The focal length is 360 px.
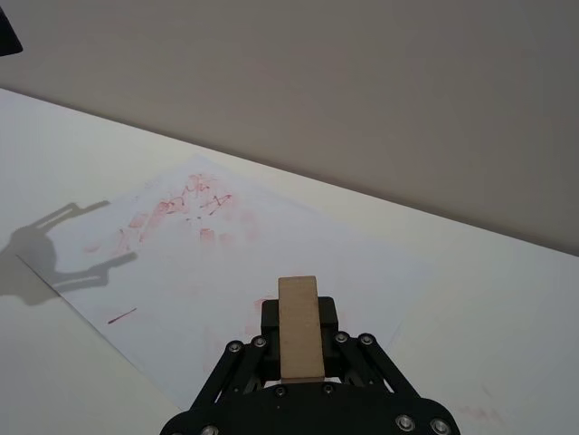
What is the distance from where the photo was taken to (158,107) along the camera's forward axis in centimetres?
43.1

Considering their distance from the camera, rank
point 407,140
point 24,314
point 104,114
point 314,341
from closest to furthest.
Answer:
1. point 314,341
2. point 24,314
3. point 407,140
4. point 104,114

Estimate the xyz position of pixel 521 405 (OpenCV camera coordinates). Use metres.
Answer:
(0.152, 0.124, 0.232)

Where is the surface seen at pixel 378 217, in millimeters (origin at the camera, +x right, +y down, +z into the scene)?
(86, -1, 350)

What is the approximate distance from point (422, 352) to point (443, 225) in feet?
0.451

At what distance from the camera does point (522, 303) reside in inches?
11.21

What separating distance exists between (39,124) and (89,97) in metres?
0.070

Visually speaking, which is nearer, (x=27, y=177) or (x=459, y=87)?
(x=459, y=87)

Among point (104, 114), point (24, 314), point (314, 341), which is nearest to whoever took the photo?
point (314, 341)

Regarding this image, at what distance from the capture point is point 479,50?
0.863 feet

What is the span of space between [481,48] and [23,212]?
0.423 m

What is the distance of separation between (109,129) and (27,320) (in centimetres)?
27.1

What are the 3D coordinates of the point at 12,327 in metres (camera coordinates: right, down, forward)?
(-0.205, 0.081, 0.259)

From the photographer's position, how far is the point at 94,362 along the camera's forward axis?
0.800 feet

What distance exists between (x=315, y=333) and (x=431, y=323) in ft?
0.537

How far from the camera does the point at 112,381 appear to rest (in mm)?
236

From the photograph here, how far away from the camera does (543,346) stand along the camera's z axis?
260 millimetres

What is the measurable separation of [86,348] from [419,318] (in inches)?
9.68

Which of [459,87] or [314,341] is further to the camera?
[459,87]

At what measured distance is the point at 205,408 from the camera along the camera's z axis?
10.6 cm

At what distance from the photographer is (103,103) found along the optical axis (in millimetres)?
467

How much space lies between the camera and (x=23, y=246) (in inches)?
12.13

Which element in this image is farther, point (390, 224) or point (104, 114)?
point (104, 114)
